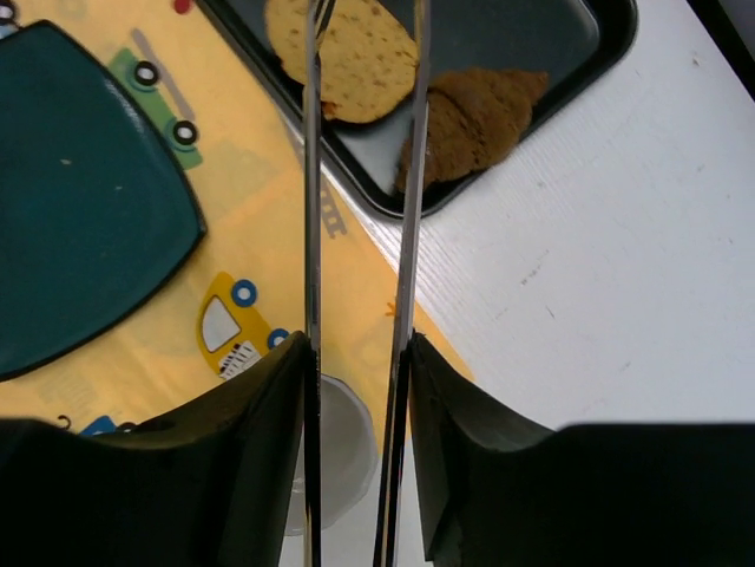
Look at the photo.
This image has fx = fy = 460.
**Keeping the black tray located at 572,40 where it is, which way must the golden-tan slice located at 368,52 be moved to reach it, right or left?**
right

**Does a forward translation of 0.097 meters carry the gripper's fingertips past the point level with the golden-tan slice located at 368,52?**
Nope

